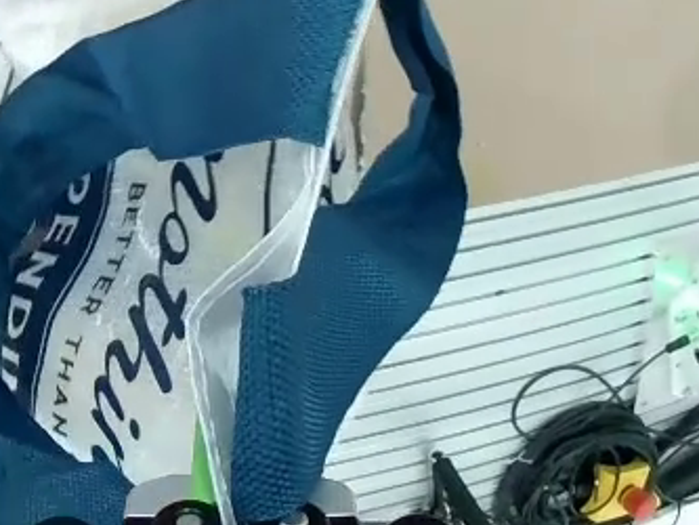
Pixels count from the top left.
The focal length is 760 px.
### I need the actual distance from the point at (x=647, y=223) to the point at (x=500, y=332), not the on-screen one. Tell me briefly.
~20.7 cm

### how far away is the point at (x=500, y=332) from the camera in this shot
Answer in a sentence.
I'd say 82.8 cm.

### how far away is the point at (x=637, y=72) from the camera in this shot
Tell me briefly.
Roughly 56.2 cm.

### please estimate depth for the point at (x=647, y=223)
Tell me briefly.
Roughly 81.4 cm.

### Between the point at (x=166, y=515) and the point at (x=551, y=45), which is nearer the lens? Answer in a sentence.
The point at (x=166, y=515) is closer to the camera.

